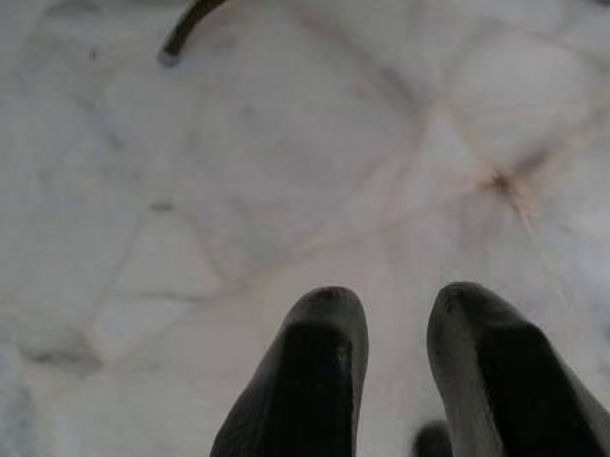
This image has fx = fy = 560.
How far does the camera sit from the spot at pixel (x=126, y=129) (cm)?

88.7 cm, roughly.

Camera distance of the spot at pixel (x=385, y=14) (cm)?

It's roughly 85.7 cm from the lens.

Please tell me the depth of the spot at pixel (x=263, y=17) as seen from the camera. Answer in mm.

Close to 892 mm.

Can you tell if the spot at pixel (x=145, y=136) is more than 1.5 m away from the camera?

no

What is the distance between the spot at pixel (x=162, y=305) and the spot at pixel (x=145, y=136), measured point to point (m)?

They're about 0.264 m apart.

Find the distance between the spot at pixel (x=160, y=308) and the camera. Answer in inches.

31.5 in, roughly.

